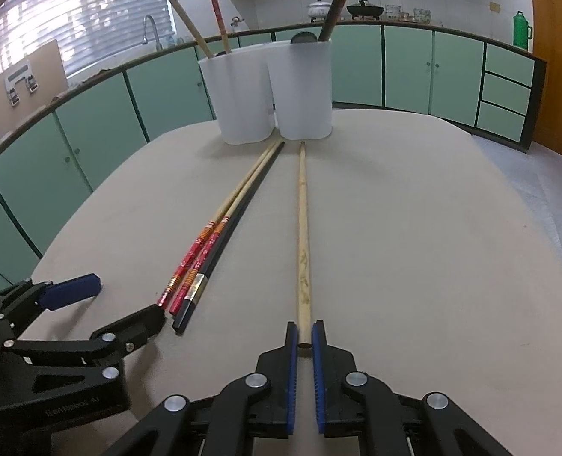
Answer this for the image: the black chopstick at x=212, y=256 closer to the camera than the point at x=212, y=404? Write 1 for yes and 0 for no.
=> 0
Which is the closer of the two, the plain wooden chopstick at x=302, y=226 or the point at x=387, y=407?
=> the point at x=387, y=407
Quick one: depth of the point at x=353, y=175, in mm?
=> 226 millimeters
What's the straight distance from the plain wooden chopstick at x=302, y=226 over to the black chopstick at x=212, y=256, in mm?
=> 64 millimeters
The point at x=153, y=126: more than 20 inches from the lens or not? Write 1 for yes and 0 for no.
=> 1
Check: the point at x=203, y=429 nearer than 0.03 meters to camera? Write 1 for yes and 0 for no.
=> 0
